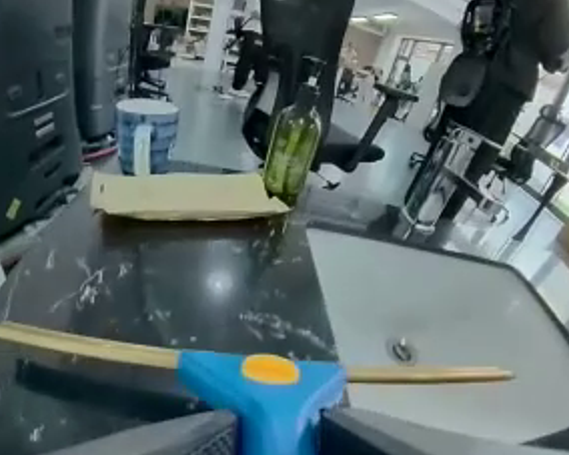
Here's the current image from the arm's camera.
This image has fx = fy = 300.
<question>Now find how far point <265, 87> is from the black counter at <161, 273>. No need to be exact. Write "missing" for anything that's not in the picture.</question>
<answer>108 cm.</answer>
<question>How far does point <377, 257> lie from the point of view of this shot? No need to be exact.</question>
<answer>42 cm.</answer>
